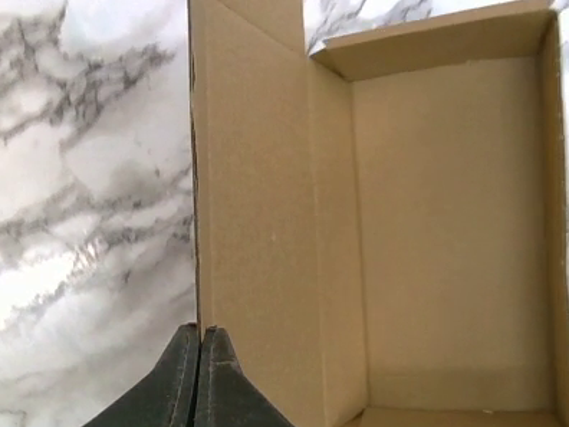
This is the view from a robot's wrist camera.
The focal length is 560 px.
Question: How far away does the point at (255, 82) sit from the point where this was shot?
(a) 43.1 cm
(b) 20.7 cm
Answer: b

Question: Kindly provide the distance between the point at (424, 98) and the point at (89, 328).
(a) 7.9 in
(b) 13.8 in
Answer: a

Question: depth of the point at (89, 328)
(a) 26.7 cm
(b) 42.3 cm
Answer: a

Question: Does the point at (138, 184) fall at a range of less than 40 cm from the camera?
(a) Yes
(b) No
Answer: a

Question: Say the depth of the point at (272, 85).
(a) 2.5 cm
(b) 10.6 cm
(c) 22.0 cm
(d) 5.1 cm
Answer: c

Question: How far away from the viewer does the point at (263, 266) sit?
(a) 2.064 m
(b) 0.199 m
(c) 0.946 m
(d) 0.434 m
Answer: b

